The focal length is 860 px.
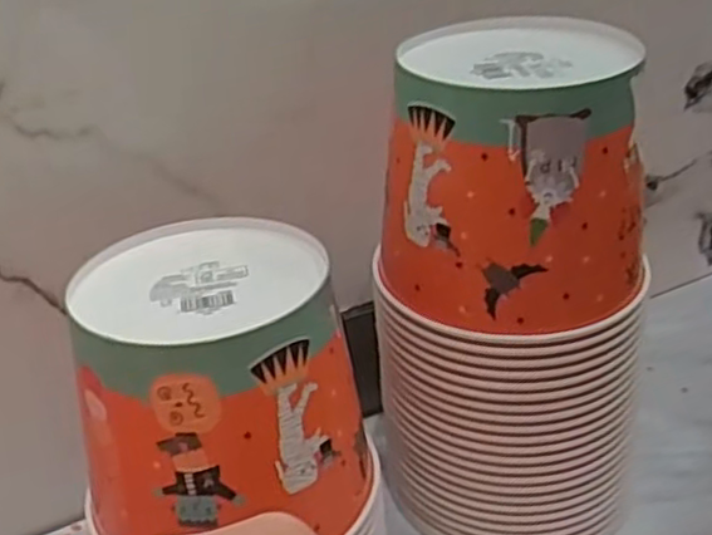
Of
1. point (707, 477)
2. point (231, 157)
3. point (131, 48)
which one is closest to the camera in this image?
point (131, 48)

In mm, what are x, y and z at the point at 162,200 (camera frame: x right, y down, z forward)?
(-121, -42, 535)

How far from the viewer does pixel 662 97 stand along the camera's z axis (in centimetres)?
74.6

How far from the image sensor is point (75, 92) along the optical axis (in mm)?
488

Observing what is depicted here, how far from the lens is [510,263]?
0.446 meters

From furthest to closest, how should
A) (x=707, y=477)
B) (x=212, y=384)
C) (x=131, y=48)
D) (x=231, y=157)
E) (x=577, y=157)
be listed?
(x=707, y=477)
(x=231, y=157)
(x=131, y=48)
(x=577, y=157)
(x=212, y=384)

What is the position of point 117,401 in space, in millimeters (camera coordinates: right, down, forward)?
(-110, 62, 391)

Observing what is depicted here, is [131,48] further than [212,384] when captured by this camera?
Yes

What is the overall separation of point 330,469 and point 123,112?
242mm

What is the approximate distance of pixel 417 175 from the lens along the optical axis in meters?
0.457

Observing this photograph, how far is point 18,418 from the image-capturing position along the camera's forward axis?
1.809 feet

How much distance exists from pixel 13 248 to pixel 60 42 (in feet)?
0.412

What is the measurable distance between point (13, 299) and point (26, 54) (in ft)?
0.488

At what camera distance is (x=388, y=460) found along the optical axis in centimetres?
61.0

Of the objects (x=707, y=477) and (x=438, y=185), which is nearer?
(x=438, y=185)

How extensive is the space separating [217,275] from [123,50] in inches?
5.98

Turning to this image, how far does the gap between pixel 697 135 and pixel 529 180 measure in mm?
395

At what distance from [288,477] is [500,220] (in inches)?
6.54

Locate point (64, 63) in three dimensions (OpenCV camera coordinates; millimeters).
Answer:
(-165, -116, 480)

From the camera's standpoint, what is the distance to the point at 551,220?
1.439ft

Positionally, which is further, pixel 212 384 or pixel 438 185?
pixel 438 185

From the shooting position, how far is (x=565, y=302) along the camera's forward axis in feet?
1.497

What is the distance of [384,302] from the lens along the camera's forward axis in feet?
1.711
